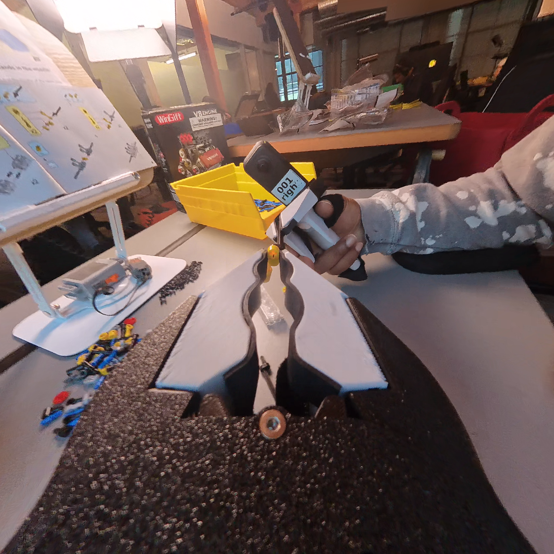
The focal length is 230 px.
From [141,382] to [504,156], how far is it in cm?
46.3

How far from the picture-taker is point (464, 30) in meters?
4.356

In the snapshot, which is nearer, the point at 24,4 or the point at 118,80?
the point at 24,4

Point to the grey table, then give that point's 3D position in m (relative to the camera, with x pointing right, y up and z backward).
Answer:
[434, 344], at (0.164, -0.071, -0.241)

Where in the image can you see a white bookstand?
[99,302]

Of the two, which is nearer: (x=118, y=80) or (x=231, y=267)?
(x=231, y=267)

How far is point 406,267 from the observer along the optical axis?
1.137 ft

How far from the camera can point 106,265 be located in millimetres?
384

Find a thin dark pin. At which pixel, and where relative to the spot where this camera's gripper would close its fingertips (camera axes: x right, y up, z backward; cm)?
[278, 232], offset (0.1, 2.2, -3.6)

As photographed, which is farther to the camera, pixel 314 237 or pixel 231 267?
pixel 231 267

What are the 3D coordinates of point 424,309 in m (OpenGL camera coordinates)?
(0.178, -0.039, -0.280)

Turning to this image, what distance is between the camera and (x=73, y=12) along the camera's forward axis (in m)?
0.470

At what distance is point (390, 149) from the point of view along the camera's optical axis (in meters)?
0.600

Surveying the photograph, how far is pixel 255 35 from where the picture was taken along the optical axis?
181.65 inches

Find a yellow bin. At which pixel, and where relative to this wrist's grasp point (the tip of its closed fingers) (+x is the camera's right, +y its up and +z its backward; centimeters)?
[222,204], offset (-11.5, 13.7, -33.2)

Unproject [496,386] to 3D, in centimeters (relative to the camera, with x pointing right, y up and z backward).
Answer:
(19.1, -9.5, -20.2)

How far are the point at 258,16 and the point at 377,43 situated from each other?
251.7 centimetres

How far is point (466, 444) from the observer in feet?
0.173

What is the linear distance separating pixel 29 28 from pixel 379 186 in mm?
2677

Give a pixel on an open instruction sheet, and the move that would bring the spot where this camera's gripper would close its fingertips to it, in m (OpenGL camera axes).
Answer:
[60, 132], offset (-0.273, 0.168, -0.139)

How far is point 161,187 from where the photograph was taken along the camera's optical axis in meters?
2.098

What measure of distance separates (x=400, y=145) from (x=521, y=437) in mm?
633
